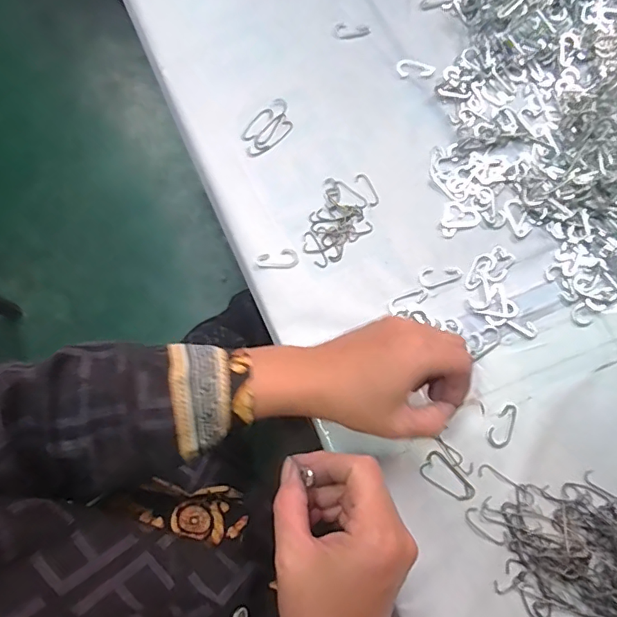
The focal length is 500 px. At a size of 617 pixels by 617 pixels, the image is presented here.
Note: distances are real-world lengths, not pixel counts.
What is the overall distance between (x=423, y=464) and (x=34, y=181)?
144.0 cm

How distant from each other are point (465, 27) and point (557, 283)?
0.961ft

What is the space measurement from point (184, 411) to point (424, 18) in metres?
0.48

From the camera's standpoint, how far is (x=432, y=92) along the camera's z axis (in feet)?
1.61

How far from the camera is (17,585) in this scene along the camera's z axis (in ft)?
0.73

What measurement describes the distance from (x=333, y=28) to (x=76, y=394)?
0.45 m

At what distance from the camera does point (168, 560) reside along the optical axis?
0.28 m

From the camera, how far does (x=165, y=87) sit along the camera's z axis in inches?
19.94

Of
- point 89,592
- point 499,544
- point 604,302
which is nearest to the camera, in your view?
point 89,592

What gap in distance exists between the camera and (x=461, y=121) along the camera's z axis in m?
0.48

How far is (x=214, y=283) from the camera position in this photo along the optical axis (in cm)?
136.6

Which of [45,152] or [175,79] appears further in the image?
[45,152]

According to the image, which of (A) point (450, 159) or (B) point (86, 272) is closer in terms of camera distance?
(A) point (450, 159)

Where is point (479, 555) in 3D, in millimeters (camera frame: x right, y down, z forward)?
(128, 184, 370)

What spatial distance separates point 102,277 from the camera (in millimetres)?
1336

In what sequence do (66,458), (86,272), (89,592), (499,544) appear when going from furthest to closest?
1. (86,272)
2. (499,544)
3. (66,458)
4. (89,592)

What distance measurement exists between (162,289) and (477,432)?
3.628 ft

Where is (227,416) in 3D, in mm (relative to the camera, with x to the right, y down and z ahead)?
(-50, 67, 308)

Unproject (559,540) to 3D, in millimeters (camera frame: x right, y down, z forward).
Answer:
(186, 172, 368)

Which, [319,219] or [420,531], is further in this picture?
[319,219]

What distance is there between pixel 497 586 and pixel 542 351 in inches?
7.27

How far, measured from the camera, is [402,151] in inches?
18.73

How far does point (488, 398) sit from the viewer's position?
1.321ft
